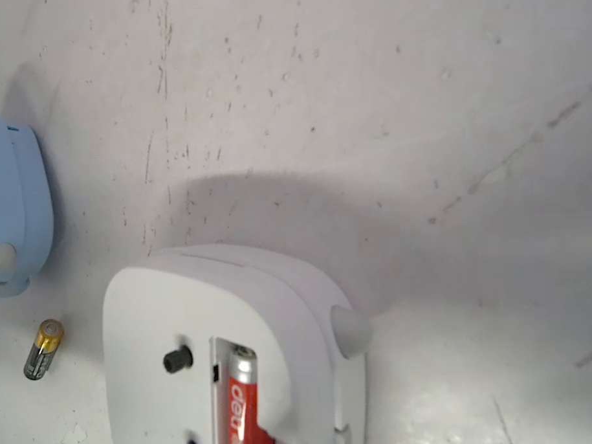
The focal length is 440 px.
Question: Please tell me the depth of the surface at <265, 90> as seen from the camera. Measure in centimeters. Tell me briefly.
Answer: From the lens, the surface at <265, 90> is about 14.7 cm away.

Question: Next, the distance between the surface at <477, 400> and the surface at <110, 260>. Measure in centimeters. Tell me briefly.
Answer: Going straight from the surface at <477, 400> to the surface at <110, 260> covers 17.0 cm.

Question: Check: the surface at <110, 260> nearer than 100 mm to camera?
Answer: No

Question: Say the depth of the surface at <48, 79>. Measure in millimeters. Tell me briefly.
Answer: The surface at <48, 79> has a depth from the camera of 226 mm.

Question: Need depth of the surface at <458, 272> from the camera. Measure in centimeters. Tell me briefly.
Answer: The estimated depth of the surface at <458, 272> from the camera is 12.2 cm.

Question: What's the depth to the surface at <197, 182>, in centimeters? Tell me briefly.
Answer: Seen from the camera, the surface at <197, 182> lies at a depth of 17.0 cm.

